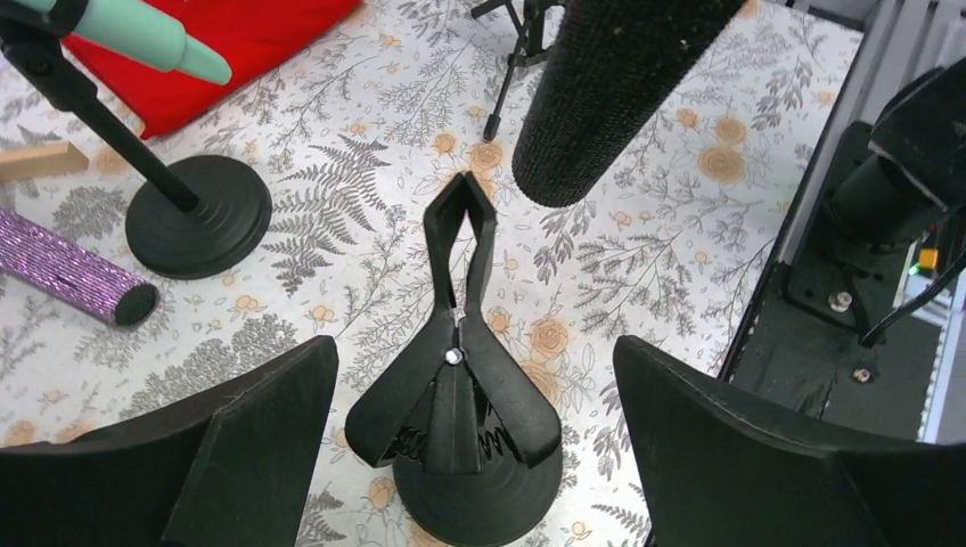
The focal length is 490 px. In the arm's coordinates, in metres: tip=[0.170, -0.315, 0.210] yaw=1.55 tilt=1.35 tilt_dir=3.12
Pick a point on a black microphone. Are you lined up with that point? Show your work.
Black microphone: at (632, 42)
Going straight down, the gripper lands at: (478, 340)
Error right in the picture ≈ 0.037 m
Error up in the picture ≈ 0.053 m
Picture right, in the arm's axes = (cos(yaw), sin(yaw)) = (cos(1.55), sin(1.55)) = (0.021, 1.000)
Picture up, in the arm's axes = (-sin(yaw), cos(yaw)) = (-1.000, 0.021)
Move = error right × picture right + error up × picture up = 0.037 × (0.021, 1.000) + 0.053 × (-1.000, 0.021) = (-0.052, 0.038) m
Goal = tip + move = (0.170, -0.315) + (-0.052, 0.038) = (0.118, -0.277) m
Distance to move = √((-0.052)² + 0.038²) = 0.064 m
Lined up (within 0.02 m)? 0.064 ≥ 0.02, so no
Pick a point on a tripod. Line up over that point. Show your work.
Tripod: at (527, 54)
Going straight down, the gripper lands at: (478, 340)
Error right in the picture ≈ 0.042 m
Error up in the picture ≈ 0.342 m
Picture right, in the arm's axes = (cos(yaw), sin(yaw)) = (cos(1.55), sin(1.55)) = (0.021, 1.000)
Picture up, in the arm's axes = (-sin(yaw), cos(yaw)) = (-1.000, 0.021)
Move = error right × picture right + error up × picture up = 0.042 × (0.021, 1.000) + 0.342 × (-1.000, 0.021) = (-0.341, 0.049) m
Goal = tip + move = (0.170, -0.315) + (-0.341, 0.049) = (-0.171, -0.266) m
Distance to move = √((-0.341)² + 0.049²) = 0.345 m
Already lined up (within 0.02 m)? 0.345 ≥ 0.02, so no
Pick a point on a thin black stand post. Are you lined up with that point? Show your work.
Thin black stand post: at (199, 211)
Going straight down, the gripper lands at: (478, 340)
Error right in the picture ≈ -0.221 m
Error up in the picture ≈ 0.168 m
Picture right, in the arm's axes = (cos(yaw), sin(yaw)) = (cos(1.55), sin(1.55)) = (0.021, 1.000)
Picture up, in the arm's axes = (-sin(yaw), cos(yaw)) = (-1.000, 0.021)
Move = error right × picture right + error up × picture up = -0.221 × (0.021, 1.000) + 0.168 × (-1.000, 0.021) = (-0.173, -0.217) m
Goal = tip + move = (0.170, -0.315) + (-0.173, -0.217) = (-0.003, -0.532) m
Distance to move = √((-0.173)² + (-0.217)²) = 0.278 m
Lined up (within 0.02 m)? 0.278 ≥ 0.02, so no
